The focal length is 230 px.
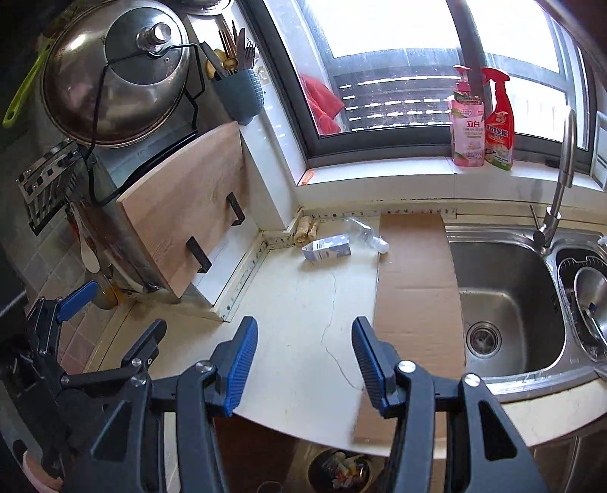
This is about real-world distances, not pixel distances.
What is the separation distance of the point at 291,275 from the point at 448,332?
360mm

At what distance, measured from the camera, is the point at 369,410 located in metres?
0.282

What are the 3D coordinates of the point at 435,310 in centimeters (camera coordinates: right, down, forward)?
(23.0, 8.7, 35.7)

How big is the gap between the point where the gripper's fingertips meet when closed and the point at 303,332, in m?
0.316

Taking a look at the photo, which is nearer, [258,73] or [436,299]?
[436,299]

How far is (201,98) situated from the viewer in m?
0.365

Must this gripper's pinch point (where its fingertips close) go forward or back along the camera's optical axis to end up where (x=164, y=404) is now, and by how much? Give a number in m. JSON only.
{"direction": "back", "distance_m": 0.064}

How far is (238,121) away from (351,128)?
36.4cm

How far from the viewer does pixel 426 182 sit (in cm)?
49.8

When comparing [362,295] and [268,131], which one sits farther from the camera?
[268,131]

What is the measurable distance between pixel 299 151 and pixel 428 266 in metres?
0.482

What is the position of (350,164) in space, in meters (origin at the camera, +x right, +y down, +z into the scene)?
(0.133, -0.276, 0.627)

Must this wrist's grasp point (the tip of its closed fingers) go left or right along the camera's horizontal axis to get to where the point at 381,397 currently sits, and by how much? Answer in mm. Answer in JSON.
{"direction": "right", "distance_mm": 27}

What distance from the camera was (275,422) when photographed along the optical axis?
1.033ft

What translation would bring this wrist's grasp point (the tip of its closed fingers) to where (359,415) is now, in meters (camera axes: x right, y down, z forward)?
(0.079, 0.191, 0.152)

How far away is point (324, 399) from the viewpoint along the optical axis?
0.324m

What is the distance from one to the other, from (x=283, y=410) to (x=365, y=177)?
0.540m

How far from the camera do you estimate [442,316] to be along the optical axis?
13.52 inches

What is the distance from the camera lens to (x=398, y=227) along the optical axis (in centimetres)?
53.3

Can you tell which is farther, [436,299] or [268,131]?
[268,131]

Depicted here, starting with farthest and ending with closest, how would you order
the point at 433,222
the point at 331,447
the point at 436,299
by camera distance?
the point at 433,222 > the point at 436,299 > the point at 331,447

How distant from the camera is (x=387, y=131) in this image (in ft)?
1.865

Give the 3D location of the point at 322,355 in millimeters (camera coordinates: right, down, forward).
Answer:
(32, 165, 383)

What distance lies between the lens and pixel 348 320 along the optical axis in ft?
1.364

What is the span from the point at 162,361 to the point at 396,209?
28.43 inches

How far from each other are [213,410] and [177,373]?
0.501m

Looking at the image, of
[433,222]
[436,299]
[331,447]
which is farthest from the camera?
[433,222]
